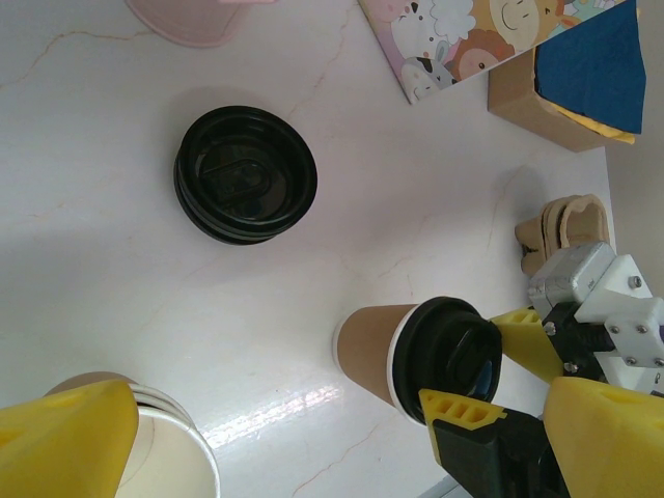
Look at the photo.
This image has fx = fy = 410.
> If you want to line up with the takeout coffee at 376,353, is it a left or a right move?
right
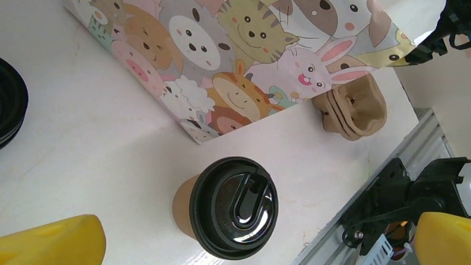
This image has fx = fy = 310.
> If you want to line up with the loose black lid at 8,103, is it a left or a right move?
left
